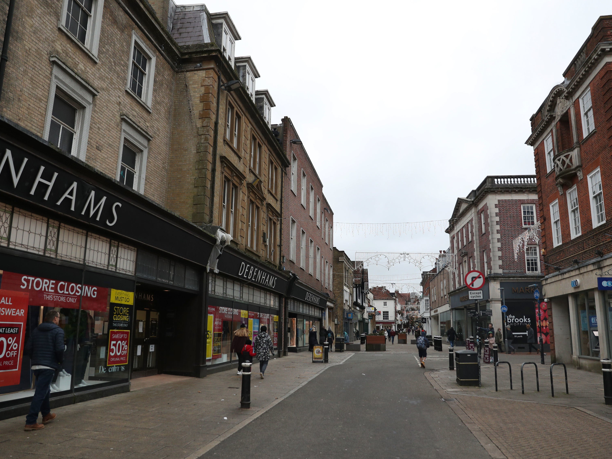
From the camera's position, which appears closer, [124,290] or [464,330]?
[124,290]

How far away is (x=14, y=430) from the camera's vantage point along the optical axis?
693 cm

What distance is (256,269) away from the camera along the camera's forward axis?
782 inches

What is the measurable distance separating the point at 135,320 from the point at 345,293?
130 ft

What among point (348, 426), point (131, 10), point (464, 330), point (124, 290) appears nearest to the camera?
point (348, 426)

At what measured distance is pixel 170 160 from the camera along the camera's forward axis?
51.5ft

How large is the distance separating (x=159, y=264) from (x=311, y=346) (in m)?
18.5

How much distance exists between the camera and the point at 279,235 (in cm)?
2541

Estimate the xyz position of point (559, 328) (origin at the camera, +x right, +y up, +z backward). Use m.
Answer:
(11.44, -4.48, -20.90)

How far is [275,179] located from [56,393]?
1786 cm

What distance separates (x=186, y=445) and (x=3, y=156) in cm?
527

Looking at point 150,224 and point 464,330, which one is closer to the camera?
point 150,224

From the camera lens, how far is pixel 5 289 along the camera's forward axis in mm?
7695

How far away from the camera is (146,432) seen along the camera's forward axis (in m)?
7.19

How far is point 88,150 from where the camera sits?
1113cm

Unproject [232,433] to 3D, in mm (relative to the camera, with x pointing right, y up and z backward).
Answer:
(-1133, -3168, -7240)

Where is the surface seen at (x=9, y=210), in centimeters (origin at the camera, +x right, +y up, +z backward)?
(-501, 32, -795)

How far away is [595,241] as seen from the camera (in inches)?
662

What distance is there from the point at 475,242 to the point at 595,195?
69.1ft

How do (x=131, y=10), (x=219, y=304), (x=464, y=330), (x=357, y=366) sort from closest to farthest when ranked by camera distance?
(x=131, y=10) < (x=219, y=304) < (x=357, y=366) < (x=464, y=330)

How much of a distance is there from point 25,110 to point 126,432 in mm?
6360

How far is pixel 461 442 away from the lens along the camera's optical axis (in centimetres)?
705

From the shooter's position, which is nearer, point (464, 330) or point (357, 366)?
point (357, 366)
